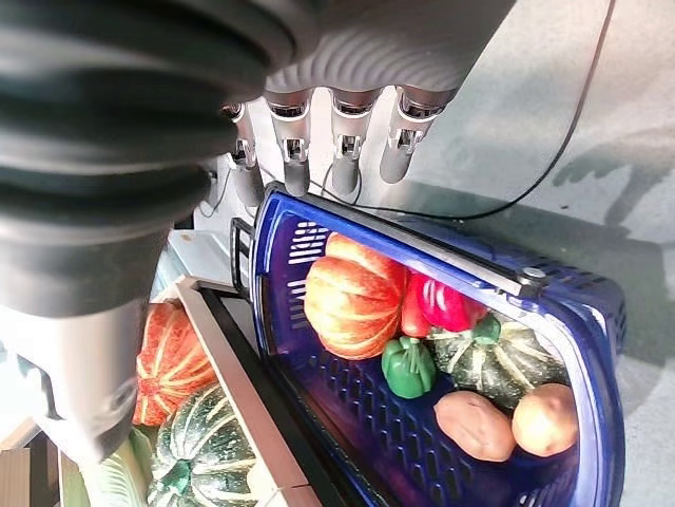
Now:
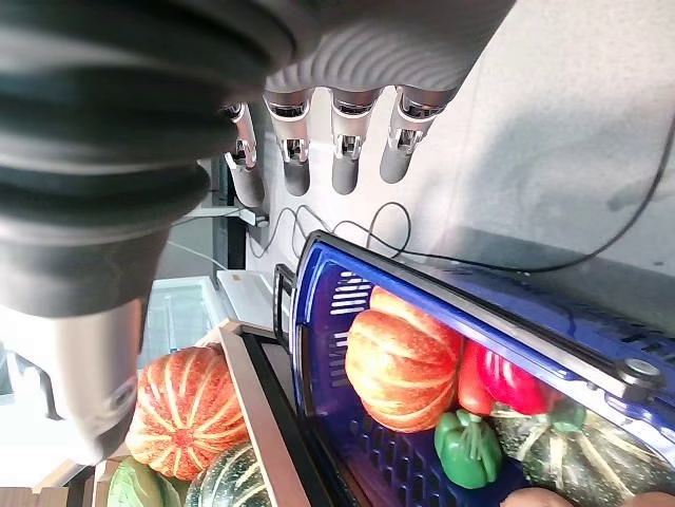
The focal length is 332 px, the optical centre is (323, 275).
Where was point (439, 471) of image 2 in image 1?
[385, 388]
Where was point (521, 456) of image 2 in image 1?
[450, 369]
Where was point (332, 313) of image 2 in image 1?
[290, 262]
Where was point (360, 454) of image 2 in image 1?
[318, 382]
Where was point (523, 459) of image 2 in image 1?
[452, 371]
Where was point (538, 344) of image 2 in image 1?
[461, 263]
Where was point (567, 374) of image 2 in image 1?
[481, 283]
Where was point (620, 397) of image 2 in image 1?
[516, 295]
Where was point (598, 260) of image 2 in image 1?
[518, 206]
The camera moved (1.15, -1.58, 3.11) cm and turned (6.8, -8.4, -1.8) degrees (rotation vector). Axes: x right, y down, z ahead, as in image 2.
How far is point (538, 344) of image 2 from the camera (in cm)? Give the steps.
In image 1: (461, 263)
Lens distortion: small
Without the rotation = (461, 263) rotated by (-6.8, 8.4, 1.8) degrees = (523, 309)
Shift in y = 309 − 344 = -35 px
Pixels from centre = 309 − 275 = 34 px
Depth = (focal length × move down − pixels from centre × move ahead) / shift = (332 × (-1.58) − 34 × 3.11) / (-35) = (-524.56 − 105.74) / (-35) = -630.3 / (-35) = 18.0 cm
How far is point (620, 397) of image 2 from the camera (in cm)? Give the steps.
In image 1: (516, 295)
Lens distortion: small
Without the rotation = (516, 295) rotated by (-6.8, 8.4, 1.8) degrees = (590, 347)
Shift in y = 347 − 397 = -50 px
Pixels from centre = 347 − 275 = 72 px
Depth = (focal length × move down − pixels from centre × move ahead) / shift = (332 × (-1.58) − 72 × 3.11) / (-50) = (-524.56 − 223.92) / (-50) = -748.48 / (-50) = 15.0 cm
